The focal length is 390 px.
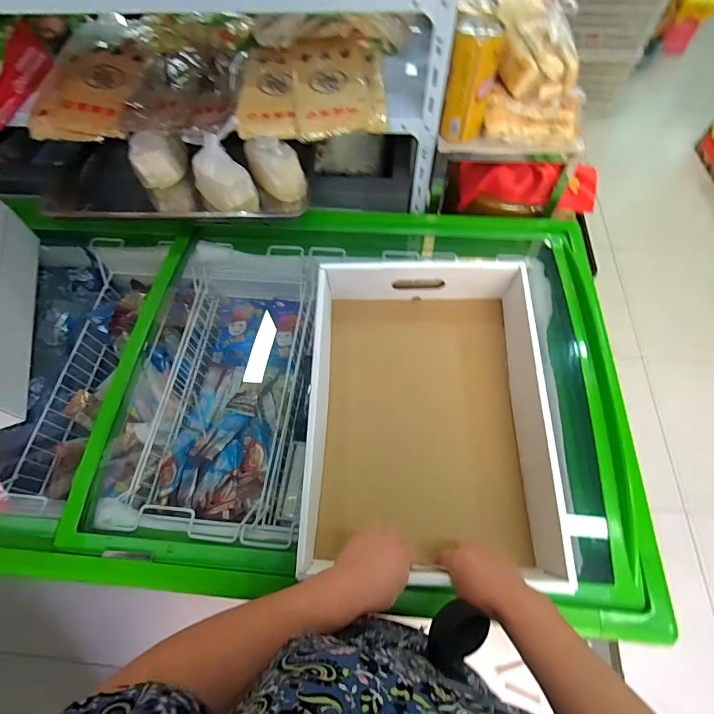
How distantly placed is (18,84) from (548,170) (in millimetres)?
1245

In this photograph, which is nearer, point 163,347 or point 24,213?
point 24,213

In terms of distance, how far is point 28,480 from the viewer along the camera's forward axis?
34.25 inches

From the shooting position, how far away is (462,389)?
69.0 centimetres

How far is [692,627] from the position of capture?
1238 millimetres

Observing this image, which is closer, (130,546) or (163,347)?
(130,546)

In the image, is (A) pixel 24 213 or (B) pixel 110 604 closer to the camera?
(A) pixel 24 213

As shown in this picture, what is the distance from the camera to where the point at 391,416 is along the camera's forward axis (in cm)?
67.3

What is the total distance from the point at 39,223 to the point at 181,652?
974 millimetres

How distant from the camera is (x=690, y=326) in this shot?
69.07 inches

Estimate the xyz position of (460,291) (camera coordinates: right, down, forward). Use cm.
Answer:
(18.8, -11.9, 70.9)

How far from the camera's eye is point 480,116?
2.579ft

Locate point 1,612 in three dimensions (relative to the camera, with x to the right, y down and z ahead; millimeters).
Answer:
(-1231, 886, 1354)

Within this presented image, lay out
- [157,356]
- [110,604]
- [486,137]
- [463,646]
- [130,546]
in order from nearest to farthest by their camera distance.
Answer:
1. [463,646]
2. [130,546]
3. [486,137]
4. [157,356]
5. [110,604]

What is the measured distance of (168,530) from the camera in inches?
26.47

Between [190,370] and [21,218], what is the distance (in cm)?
47.8

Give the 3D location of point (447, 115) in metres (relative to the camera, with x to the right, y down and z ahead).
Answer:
(0.181, -0.482, 0.781)

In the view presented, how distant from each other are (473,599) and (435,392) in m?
0.324

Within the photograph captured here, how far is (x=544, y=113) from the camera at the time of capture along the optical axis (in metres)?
0.763

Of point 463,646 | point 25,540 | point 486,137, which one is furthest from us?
point 486,137

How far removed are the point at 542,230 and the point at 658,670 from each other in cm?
147.1

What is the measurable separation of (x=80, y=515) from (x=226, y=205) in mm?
649

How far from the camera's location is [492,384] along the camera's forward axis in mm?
686
